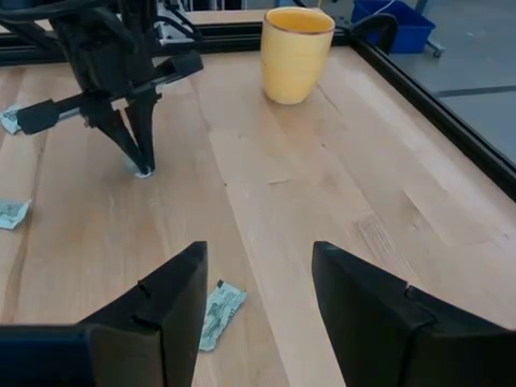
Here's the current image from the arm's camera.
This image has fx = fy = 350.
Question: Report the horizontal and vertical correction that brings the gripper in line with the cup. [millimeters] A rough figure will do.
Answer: right: 73; up: 85

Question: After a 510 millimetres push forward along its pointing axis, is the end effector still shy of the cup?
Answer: no

